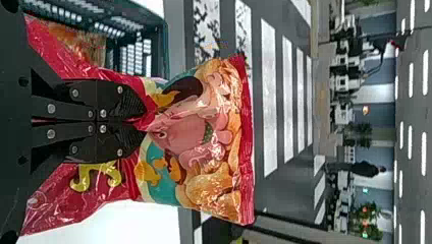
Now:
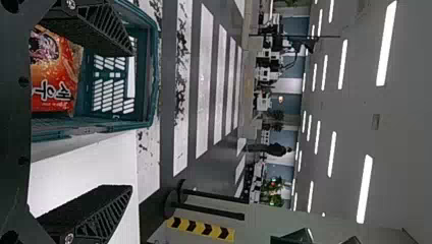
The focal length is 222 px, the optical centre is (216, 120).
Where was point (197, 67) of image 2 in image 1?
[260, 81]
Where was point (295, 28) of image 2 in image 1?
[378, 28]
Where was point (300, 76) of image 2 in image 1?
[390, 81]
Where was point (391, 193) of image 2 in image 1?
out of view
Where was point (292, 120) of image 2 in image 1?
[385, 134]
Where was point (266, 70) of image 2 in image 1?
[343, 79]
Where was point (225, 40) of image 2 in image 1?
[290, 51]
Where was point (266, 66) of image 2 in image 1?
[343, 74]
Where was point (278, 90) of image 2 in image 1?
[362, 100]
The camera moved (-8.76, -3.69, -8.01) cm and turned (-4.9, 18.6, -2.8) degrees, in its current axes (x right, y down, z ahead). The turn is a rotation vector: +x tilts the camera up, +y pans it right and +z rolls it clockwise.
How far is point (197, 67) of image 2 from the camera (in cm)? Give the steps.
Same point in image 1: (260, 81)
Lens distortion: small
With the camera's turn undone = (260, 81) rotated by (4.9, -18.6, 2.8) degrees = (190, 62)
Disparity in x = 190 - 197 = -7 px, too small to triangulate
Depth ≈ 310.1 cm
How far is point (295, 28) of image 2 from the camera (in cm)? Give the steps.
Same point in image 1: (378, 28)
Lens distortion: small
With the camera's turn undone = (378, 28) rotated by (4.9, -18.6, 2.8) degrees = (293, 27)
Disparity in x = 293 - 295 = -2 px, too small to triangulate
Depth ≈ 1378.5 cm
